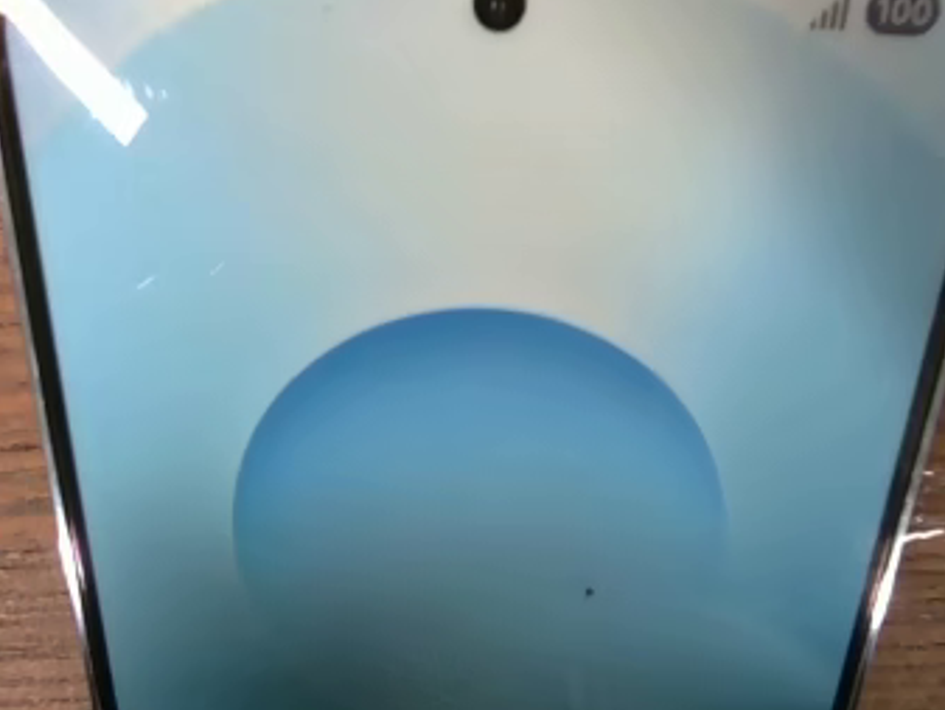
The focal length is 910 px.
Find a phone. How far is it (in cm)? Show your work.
Pixel: (494, 211)
Opposite edges: (49, 437), (923, 437)
Apparent span = 923 − 49 = 874 px
Real span ≈ 7.2 cm
Distance = focal length × real span ÷ apparent span = 910 × 7.2 ÷ 874 = 7.5 cm
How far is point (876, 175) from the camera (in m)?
0.066
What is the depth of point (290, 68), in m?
0.064
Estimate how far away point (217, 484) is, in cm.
7.5
